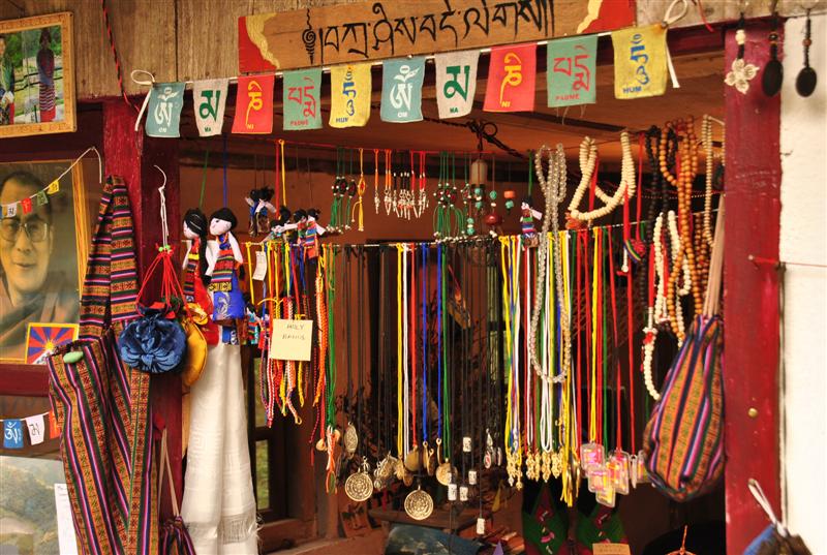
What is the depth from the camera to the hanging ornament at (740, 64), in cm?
223.4
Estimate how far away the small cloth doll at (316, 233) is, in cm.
328.3
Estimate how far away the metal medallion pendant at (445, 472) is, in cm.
309.6
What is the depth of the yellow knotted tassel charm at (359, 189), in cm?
348.8
